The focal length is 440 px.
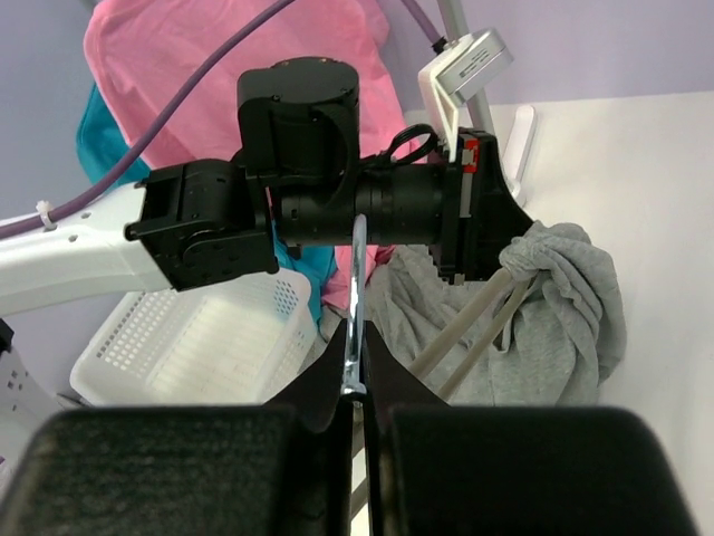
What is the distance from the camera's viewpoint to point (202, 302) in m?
0.77

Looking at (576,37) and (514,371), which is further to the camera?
(576,37)

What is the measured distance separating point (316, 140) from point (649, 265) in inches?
17.79

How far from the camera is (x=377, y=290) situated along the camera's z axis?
59.2 cm

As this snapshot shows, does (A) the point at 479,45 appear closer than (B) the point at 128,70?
Yes

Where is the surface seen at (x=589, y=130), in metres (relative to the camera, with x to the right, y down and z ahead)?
(0.345, -0.216, 0.654)

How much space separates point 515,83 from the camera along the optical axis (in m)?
0.72

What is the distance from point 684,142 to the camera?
0.58 m

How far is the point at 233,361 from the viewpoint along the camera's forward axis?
26.35 inches

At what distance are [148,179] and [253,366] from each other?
412 millimetres

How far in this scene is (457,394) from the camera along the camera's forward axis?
1.499 ft

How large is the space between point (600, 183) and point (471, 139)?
1.397 ft

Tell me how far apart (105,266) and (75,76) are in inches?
26.11

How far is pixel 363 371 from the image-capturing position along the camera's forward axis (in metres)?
0.10

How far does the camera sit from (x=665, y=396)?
0.42 meters

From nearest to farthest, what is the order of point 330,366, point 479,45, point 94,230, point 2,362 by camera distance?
point 330,366, point 479,45, point 94,230, point 2,362

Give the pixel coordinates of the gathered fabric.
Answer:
[559,295]

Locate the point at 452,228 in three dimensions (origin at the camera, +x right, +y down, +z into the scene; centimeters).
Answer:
(5.8, -2.8, 27.7)
